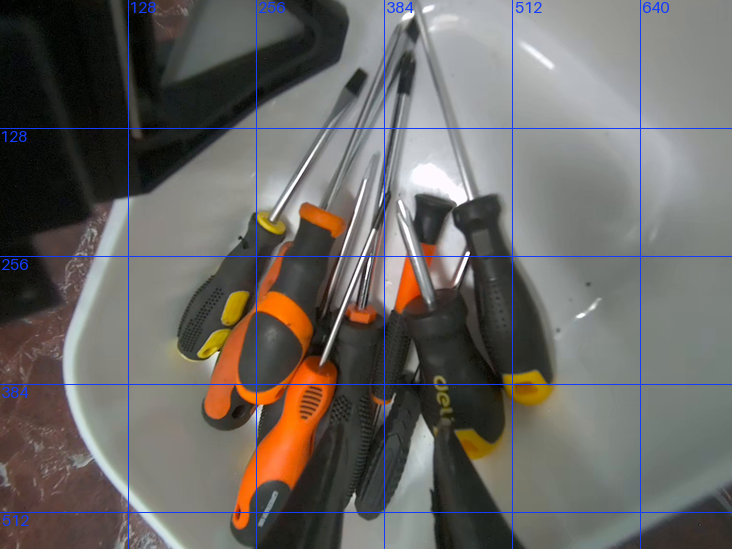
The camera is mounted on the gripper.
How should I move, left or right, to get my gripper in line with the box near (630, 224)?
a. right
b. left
a

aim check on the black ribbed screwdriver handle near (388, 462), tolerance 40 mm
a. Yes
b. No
b

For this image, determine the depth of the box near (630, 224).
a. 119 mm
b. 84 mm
a

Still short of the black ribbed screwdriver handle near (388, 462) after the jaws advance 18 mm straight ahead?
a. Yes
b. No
a

